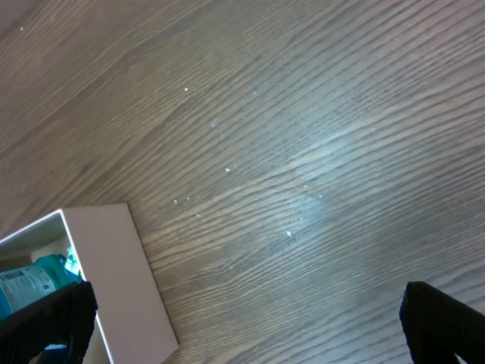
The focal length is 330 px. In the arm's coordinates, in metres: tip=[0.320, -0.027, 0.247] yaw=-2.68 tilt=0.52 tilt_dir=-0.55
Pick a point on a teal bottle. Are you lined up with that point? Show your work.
Teal bottle: at (5, 288)
Where the gripper would land: (317, 217)
Gap right in the image: about -0.328 m
Gap up in the image: about -0.082 m
Image right, in the arm's axes = (cos(yaw), sin(yaw)) = (cos(-2.68), sin(-2.68)) = (-0.895, -0.445)
Image up, in the arm's axes = (-sin(yaw), cos(yaw)) = (0.445, -0.895)
Move = gap right * image right + gap up * image up = -0.328 * (-0.895, -0.445) + (-0.082) * (0.445, -0.895) = (0.257, 0.219) m
Target = tip + move = (0.320, -0.027) + (0.257, 0.219) = (0.577, 0.192) m
Length of the move = sqrt(0.257^2 + 0.219^2) = 0.338 m
Lined up (within 0.02 m)? 0.338 >= 0.02, so no
